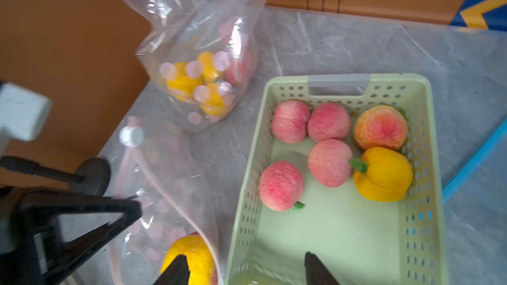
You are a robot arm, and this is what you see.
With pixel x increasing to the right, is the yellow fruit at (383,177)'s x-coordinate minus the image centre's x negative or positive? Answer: Positive
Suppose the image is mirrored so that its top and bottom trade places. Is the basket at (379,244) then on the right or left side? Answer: Right
